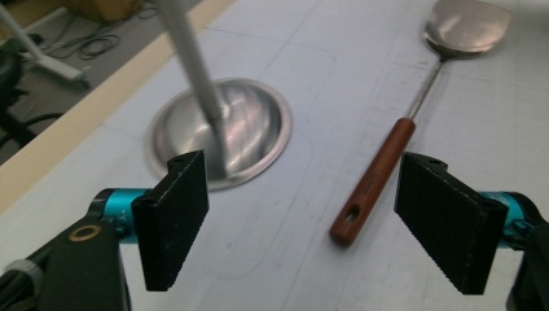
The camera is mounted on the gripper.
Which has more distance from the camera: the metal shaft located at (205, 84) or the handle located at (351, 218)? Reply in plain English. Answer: The metal shaft is deeper.
